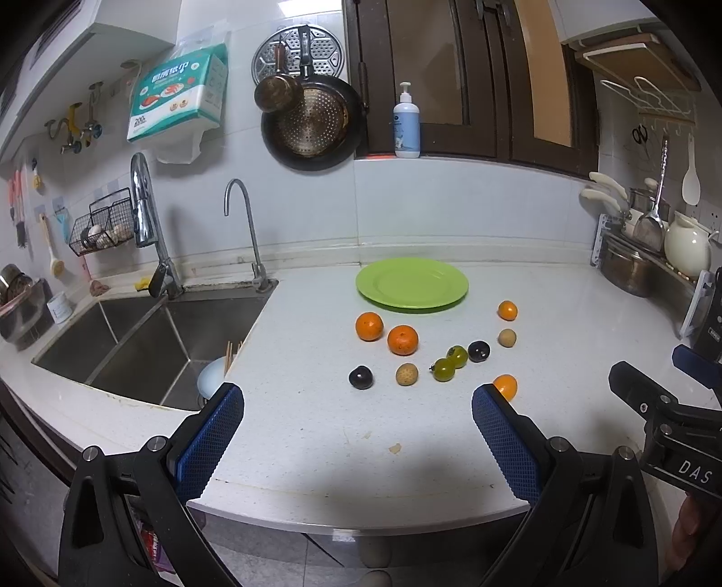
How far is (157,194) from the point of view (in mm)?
575

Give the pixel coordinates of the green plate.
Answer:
(412, 285)

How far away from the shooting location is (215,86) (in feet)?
1.304

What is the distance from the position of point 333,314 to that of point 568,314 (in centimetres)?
44.7

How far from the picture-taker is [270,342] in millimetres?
412

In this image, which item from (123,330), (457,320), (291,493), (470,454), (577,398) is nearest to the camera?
(291,493)

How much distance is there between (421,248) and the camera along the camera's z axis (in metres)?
0.636

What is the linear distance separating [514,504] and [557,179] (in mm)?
724

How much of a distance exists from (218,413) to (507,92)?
0.837 metres

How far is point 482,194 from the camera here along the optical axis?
22.52 inches

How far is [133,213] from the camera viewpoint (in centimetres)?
35.4

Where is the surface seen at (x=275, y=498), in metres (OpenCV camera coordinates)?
(-0.075, 0.175, 0.202)

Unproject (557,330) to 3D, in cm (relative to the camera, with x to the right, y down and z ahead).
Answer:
(33.9, 4.1, 38.2)

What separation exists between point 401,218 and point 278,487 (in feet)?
1.889

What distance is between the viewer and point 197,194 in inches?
22.92

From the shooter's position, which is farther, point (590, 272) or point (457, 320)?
point (590, 272)

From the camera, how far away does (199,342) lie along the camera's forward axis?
0.658 meters

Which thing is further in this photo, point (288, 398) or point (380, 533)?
point (288, 398)
